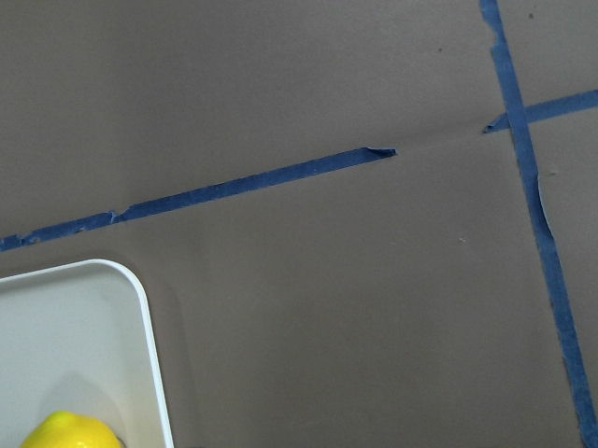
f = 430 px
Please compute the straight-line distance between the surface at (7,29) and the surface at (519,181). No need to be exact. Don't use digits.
Thirty-eight centimetres
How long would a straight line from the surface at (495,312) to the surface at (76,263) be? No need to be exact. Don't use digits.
Twenty-eight centimetres
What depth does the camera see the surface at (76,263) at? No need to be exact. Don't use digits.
Thirty centimetres
